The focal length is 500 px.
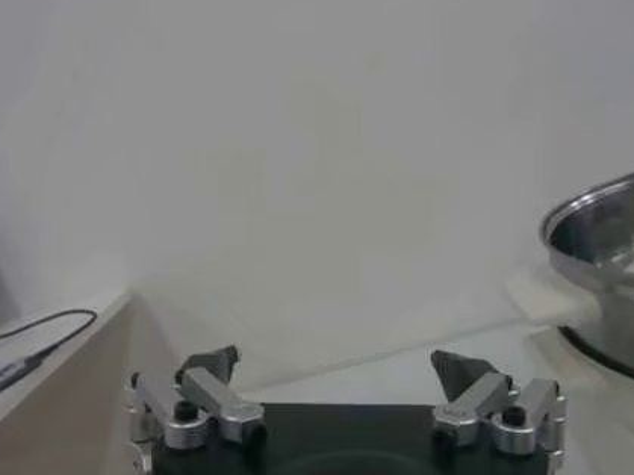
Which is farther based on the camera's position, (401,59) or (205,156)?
(205,156)

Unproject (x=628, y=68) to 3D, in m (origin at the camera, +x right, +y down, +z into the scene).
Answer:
(0.393, -0.212, 0.620)

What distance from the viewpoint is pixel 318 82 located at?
657 mm

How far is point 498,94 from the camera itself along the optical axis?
0.64 metres

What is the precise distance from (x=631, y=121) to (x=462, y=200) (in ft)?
0.77

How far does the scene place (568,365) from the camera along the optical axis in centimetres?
36.7

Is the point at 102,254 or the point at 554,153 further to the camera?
the point at 102,254

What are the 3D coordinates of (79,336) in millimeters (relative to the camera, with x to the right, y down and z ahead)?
(-270, 112, 563)

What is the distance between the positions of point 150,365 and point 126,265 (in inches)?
6.34

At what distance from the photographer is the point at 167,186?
70.4cm

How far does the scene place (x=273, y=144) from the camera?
0.68 metres

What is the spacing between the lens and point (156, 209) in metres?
0.71

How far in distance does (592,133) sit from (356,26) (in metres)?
0.34

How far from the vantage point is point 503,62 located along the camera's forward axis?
63.3 cm

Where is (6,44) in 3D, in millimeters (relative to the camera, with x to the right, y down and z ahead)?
(-429, -266, 680)

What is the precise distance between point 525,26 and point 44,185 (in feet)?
2.27

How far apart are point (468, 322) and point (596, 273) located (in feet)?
1.35

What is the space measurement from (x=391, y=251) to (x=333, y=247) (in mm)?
81

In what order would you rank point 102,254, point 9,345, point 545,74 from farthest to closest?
point 102,254 → point 545,74 → point 9,345

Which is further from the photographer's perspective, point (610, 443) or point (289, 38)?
point (289, 38)

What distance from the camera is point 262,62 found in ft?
2.16

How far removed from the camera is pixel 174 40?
0.66 m

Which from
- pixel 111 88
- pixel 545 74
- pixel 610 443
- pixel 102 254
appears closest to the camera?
pixel 610 443
